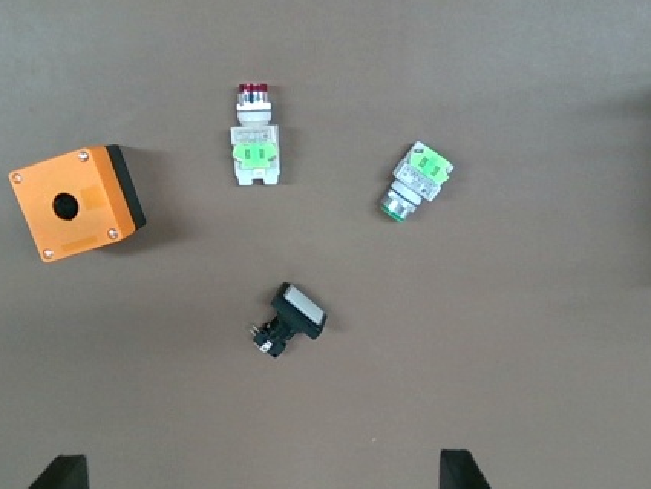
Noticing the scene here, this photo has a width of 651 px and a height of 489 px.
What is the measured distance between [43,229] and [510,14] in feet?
1.352

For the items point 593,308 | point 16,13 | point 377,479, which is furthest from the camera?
point 377,479

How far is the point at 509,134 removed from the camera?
503 millimetres

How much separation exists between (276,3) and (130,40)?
12.6 centimetres

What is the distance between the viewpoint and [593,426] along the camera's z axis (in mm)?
564

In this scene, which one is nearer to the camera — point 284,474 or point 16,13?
point 16,13

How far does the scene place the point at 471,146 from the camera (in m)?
0.506

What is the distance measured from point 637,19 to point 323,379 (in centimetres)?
40.5

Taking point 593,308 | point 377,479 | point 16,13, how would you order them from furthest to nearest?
point 377,479, point 593,308, point 16,13

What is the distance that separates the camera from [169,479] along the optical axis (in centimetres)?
58.4

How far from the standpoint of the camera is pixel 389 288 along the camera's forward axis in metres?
0.535

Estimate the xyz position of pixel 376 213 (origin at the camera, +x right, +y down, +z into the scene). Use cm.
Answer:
(4.4, -2.7, 52.0)

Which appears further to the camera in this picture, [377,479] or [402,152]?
[377,479]

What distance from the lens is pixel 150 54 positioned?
19.37 inches

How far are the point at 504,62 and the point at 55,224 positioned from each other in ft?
1.264

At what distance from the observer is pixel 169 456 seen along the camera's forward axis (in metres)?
0.578

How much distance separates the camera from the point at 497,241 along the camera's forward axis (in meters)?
0.524

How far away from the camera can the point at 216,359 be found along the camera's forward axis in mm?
554

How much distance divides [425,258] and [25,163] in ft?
1.193

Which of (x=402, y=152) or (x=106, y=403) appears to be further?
(x=106, y=403)

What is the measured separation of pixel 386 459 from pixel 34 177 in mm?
404

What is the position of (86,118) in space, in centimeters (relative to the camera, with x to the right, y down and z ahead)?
(-20.7, -10.9, 50.5)

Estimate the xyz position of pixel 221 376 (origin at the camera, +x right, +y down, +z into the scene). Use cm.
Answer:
(-9.8, 12.4, 55.7)
